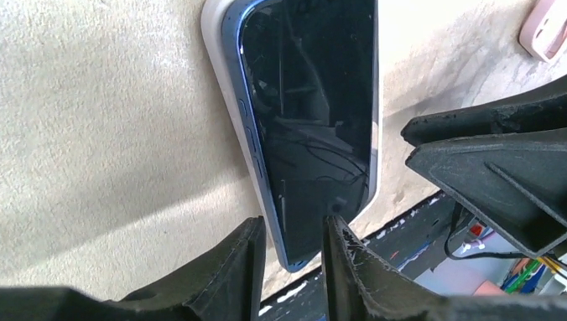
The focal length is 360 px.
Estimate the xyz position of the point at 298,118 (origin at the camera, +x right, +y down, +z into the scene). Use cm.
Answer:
(0.6, -1.7, 14.5)

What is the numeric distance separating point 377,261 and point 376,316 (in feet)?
0.153

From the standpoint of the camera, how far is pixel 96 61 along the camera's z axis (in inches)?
4.34

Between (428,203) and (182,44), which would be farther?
(428,203)

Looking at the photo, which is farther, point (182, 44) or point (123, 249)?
point (123, 249)

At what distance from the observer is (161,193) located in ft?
0.481

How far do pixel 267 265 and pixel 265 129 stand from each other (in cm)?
10.7

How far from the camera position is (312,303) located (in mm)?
269

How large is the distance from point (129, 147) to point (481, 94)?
0.259 m

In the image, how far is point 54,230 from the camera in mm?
129

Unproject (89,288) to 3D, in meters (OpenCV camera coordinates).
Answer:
(-0.077, 0.051, 0.150)

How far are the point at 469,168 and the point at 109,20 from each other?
15.6 centimetres

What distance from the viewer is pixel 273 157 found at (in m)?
0.149

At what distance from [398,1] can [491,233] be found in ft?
1.153

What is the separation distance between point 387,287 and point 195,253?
12.1 cm

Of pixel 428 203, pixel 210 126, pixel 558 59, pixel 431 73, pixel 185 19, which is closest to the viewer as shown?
pixel 185 19

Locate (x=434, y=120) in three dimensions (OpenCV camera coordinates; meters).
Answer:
(0.083, -0.022, 0.190)

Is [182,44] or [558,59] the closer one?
[182,44]

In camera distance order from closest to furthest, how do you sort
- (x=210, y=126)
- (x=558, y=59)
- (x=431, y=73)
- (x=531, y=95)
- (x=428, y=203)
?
1. (x=210, y=126)
2. (x=531, y=95)
3. (x=431, y=73)
4. (x=428, y=203)
5. (x=558, y=59)

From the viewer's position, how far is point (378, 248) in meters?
0.294

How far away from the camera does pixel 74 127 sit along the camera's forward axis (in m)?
0.116

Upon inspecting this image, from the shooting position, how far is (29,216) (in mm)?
122

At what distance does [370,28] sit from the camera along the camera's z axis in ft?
0.461
